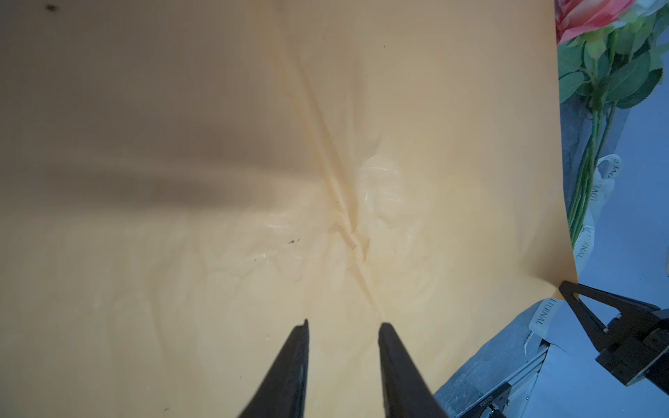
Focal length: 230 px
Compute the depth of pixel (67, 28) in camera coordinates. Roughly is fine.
Looks like 9 cm.
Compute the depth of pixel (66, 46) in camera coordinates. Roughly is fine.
Looks like 9 cm.
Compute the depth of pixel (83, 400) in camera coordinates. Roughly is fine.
Looks like 12 cm.
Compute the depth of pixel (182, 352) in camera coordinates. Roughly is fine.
Looks like 14 cm.
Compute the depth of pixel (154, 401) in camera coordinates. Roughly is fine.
Looks like 14 cm.
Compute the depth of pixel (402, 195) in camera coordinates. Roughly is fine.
Looks like 19 cm.
